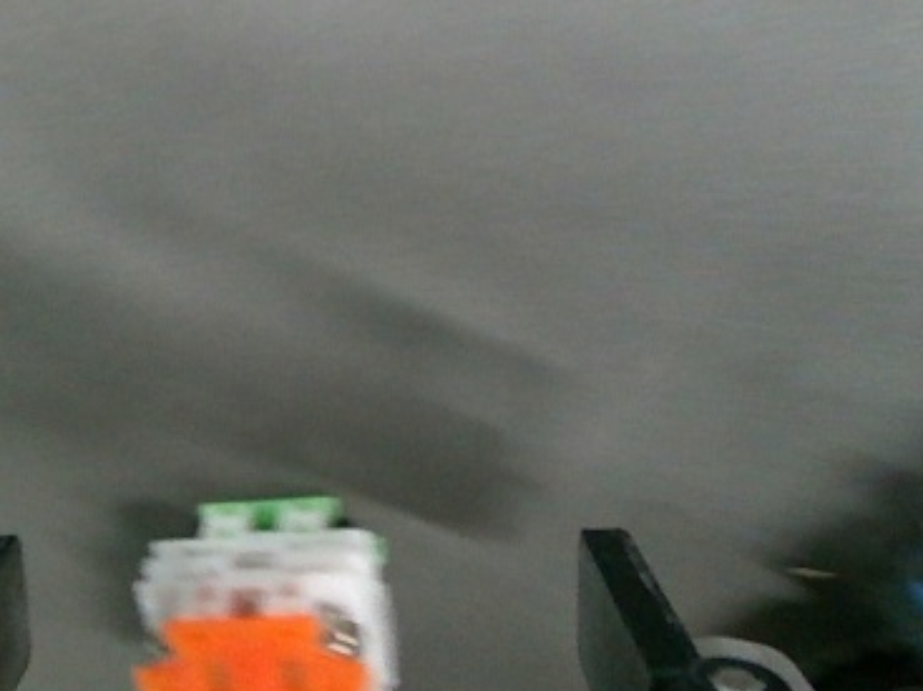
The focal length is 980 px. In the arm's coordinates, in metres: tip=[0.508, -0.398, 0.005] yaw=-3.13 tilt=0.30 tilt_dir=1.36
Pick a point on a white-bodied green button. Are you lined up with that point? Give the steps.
White-bodied green button: pixel (265, 677)
Spot straight below the gripper: (306, 600)
Offset right in the image ~ -0.004 m
Offset up in the image ~ 0.002 m
Image right, in the arm's axes = (cos(yaw), sin(yaw)) = (cos(-3.13), sin(-3.13)) = (-1.000, -0.012)
Image up, in the arm's axes = (-sin(yaw), cos(yaw)) = (0.012, -1.000)
Move = offset right * image right + offset up * image up = -0.004 * (-1.000, -0.012) + 0.002 * (0.012, -1.000) = (0.004, -0.002) m
Goal = tip + move = (0.508, -0.398) + (0.004, -0.002) = (0.512, -0.400) m
Distance to move = sqrt(0.004**2 + (-0.002)**2) = 0.004 m
Lined up (within 0.02 m)? 0.004 < 0.02, so yes
